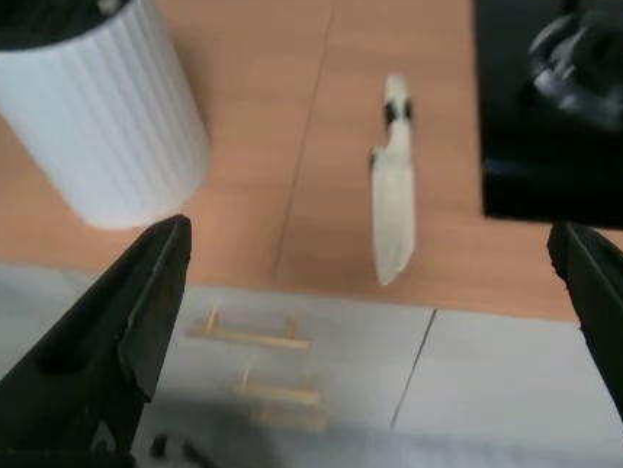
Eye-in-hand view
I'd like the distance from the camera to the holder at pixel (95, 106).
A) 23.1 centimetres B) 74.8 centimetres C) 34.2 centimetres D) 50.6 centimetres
C) 34.2 centimetres
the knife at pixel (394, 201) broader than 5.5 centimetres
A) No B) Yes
A) No
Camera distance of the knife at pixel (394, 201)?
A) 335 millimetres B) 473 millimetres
B) 473 millimetres
